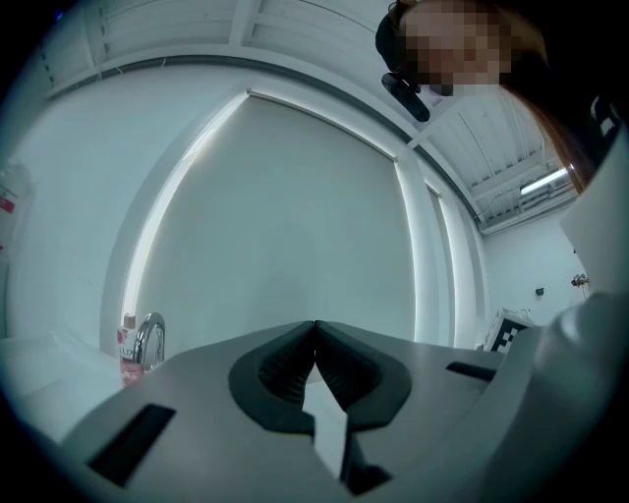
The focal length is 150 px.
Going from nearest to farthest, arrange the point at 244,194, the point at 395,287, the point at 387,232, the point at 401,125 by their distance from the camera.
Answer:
the point at 244,194
the point at 395,287
the point at 387,232
the point at 401,125

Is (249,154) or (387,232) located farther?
(387,232)

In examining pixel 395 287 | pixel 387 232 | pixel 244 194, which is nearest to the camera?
pixel 244 194

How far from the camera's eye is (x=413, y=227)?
115.5 cm

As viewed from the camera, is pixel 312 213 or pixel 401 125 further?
pixel 401 125

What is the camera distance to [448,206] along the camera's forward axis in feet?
5.527

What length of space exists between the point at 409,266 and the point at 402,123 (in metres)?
1.479

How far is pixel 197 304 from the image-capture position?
1.521 ft

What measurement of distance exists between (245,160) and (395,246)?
113.5cm

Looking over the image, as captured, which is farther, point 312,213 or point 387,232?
point 387,232

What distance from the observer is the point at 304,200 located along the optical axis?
790mm

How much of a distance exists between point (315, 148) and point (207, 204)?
0.821 m

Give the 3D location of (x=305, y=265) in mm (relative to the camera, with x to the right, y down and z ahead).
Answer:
(-46, 73, 694)

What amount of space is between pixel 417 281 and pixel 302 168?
1.175m

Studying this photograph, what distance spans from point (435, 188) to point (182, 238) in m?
2.706

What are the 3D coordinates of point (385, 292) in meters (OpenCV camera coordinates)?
(0.446, 0.265, 0.862)

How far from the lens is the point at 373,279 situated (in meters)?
0.848

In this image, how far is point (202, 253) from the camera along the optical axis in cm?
52.4

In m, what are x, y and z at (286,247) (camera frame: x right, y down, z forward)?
(-0.132, -0.015, 0.681)

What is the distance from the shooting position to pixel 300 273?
67.3 centimetres

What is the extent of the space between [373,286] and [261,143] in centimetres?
111.5

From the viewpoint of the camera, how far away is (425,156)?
5.078ft

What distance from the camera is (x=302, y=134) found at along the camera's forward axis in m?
0.949
